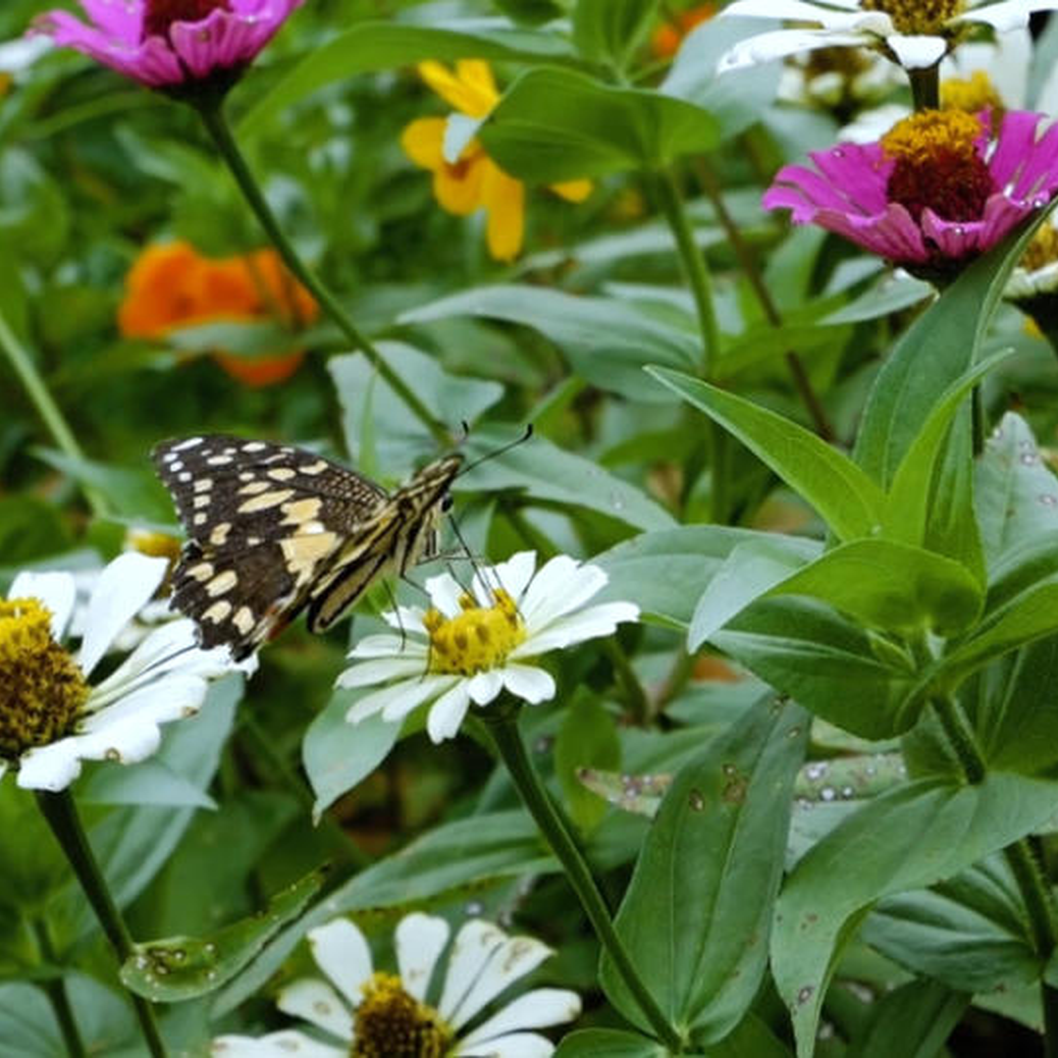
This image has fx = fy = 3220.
Q: Which object lies further away from the lens, the flower stem at [307, 273] or the yellow disc floret at [12, 678]?
[A] the yellow disc floret
[B] the flower stem
A: B
Q: Please estimate how far the flower stem at [307, 273] lies from the butterfly at [287, 532].
[A] 8.0 cm
[B] 2.0 cm
[C] 3.9 cm
A: A
Q: Answer this for the image: the point at [124, 28] closer to the camera than the point at [513, 623]?
[A] Yes
[B] No
A: B
Q: Find the depth of the small white flower at [16, 697].
[A] 89.7 cm
[B] 45.2 cm
A: B
Q: Which of the two, the butterfly at [287, 532] or the point at [283, 827], is further from the camera?
[A] the butterfly at [287, 532]
[B] the point at [283, 827]
A: B
Q: So how far away from us is the point at [795, 648] in this picture?
[A] 9.6 cm
[B] 20.1 cm
[C] 41.9 cm
A: C
Q: If you measured straight from the point at [795, 648] to the yellow disc floret at [12, 678] with a ruler, what would you get?
[A] 11.4 cm
[B] 5.5 cm
A: A
